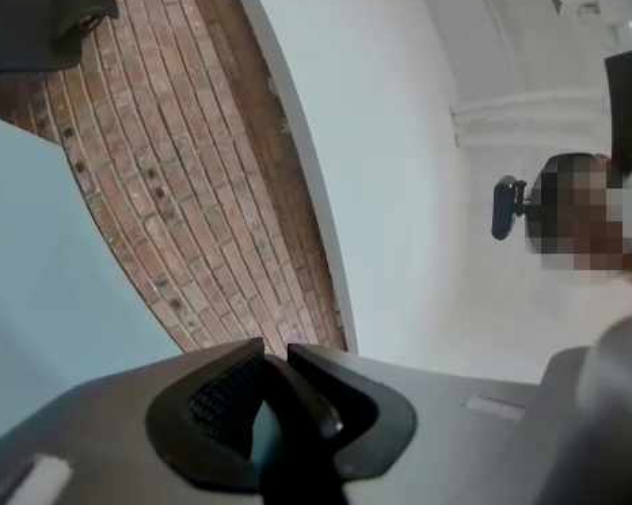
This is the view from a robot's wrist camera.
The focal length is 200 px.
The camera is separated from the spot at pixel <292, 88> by 50.6 centimetres.
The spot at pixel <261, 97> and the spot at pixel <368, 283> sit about 82.1 centimetres from each other.
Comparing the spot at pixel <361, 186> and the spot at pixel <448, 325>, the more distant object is the spot at pixel <448, 325>.
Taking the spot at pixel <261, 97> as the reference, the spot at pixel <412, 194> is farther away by 37.2 centimetres.
